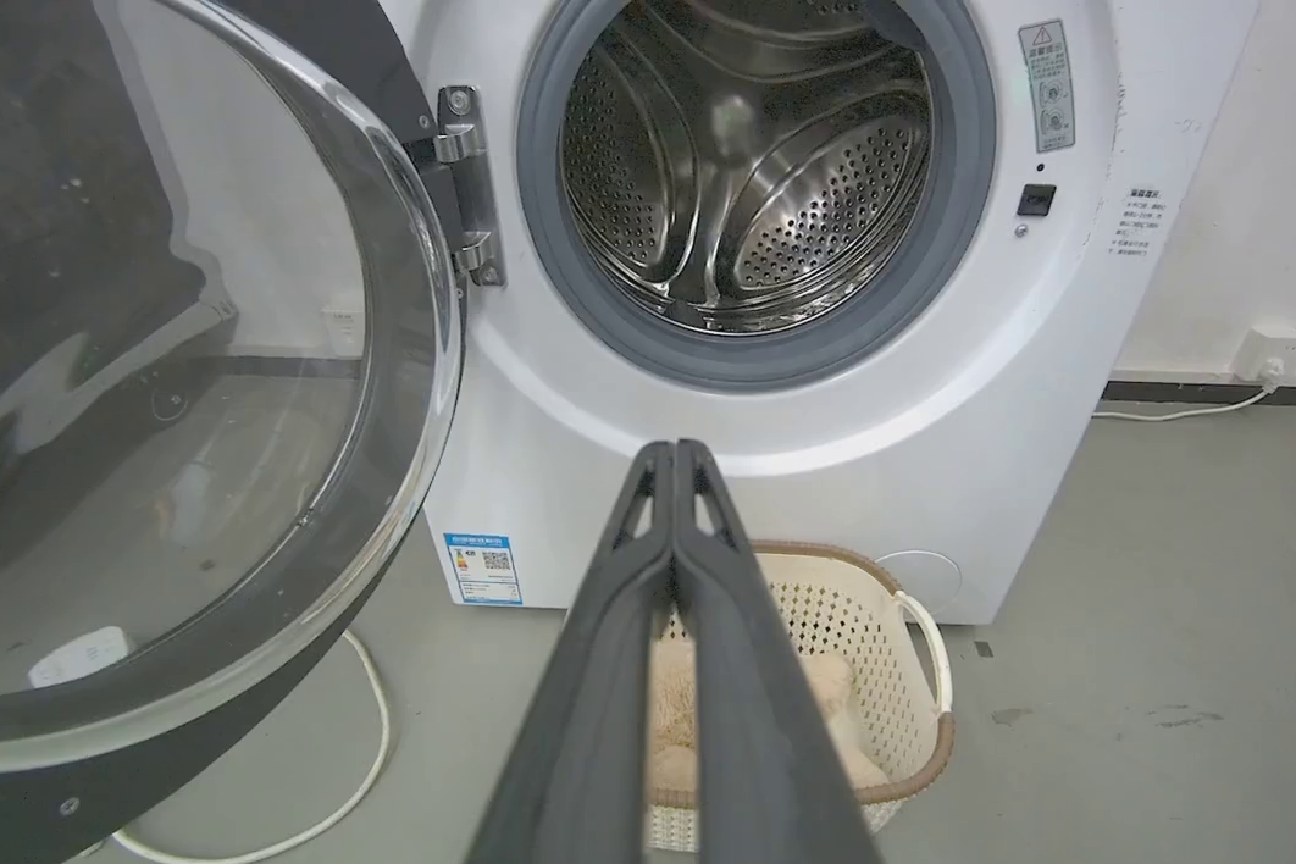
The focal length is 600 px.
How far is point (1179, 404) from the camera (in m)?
1.068
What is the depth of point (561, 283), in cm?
47.1
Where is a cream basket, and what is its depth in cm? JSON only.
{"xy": [837, 593], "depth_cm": 59.3}
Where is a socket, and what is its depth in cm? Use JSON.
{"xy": [1277, 343], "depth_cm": 98.7}
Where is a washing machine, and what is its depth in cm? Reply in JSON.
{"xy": [837, 193], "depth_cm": 73.8}
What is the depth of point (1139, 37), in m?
0.345
